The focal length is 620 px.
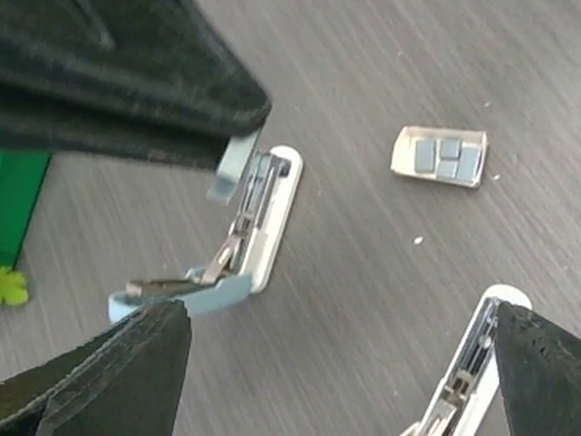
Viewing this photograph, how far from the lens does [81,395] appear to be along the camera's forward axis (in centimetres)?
9.2

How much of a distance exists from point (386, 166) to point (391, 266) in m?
0.069

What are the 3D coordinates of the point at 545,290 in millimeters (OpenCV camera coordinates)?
(147, 41, 341)

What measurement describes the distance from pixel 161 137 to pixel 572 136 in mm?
283

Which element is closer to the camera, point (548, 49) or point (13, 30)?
point (13, 30)

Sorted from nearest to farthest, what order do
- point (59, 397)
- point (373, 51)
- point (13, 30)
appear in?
point (59, 397), point (13, 30), point (373, 51)

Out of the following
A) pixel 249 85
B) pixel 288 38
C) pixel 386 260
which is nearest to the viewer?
pixel 249 85

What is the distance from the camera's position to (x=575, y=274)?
33.5 centimetres

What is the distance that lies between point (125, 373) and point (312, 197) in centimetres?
33.3

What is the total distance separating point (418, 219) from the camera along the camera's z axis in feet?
1.285

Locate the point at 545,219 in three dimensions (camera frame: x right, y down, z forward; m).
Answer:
(0.150, 0.001, 0.350)

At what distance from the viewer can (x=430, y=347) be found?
368 millimetres

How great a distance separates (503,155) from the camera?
14.69 inches

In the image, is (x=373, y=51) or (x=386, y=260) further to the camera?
(x=373, y=51)

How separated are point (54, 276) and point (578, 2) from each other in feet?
1.510

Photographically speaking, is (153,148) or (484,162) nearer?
(153,148)

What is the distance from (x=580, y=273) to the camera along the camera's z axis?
1.094ft

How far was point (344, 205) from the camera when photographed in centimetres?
42.2

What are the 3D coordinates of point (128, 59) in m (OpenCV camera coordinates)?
(-0.034, -0.034, 0.138)

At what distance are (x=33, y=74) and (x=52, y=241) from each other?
18.09 inches

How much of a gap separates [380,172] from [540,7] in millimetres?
147

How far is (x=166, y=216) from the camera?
503 millimetres

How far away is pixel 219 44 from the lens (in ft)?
0.486
